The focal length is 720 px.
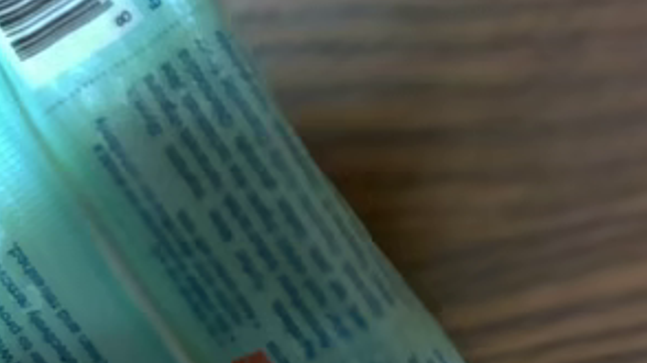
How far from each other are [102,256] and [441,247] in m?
0.05

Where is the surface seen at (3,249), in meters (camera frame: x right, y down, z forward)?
(-0.038, 0.008, 0.081)

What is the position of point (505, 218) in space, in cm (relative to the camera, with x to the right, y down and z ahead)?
(2.7, 0.6, 11.4)

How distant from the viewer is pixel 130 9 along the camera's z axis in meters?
0.09

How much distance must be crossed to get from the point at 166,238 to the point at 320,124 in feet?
0.11

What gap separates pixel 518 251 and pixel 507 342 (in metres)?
0.01

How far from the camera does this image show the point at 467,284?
0.11 m

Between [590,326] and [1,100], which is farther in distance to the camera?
[590,326]

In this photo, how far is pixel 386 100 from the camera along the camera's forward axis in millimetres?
110

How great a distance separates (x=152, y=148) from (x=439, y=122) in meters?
0.05

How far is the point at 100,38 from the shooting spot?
0.09 m

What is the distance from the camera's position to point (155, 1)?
0.09 meters

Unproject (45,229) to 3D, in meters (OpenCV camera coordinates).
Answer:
(-0.034, 0.006, 0.082)

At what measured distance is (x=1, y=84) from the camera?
81 mm

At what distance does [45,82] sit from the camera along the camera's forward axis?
3.26 inches

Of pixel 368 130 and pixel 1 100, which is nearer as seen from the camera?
pixel 1 100

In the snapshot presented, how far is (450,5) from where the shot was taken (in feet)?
0.36

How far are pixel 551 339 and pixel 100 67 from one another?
3.17 inches

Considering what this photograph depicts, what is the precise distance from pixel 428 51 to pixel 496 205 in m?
0.03

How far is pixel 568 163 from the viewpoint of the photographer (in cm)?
11.4
